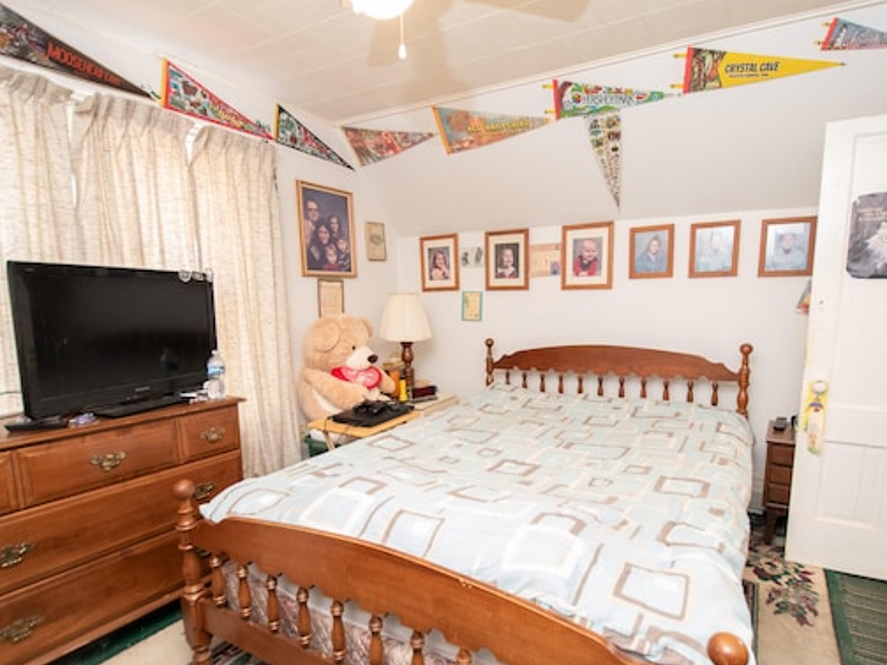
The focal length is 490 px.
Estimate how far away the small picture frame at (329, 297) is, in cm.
374.8
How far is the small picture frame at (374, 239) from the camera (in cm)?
420.7
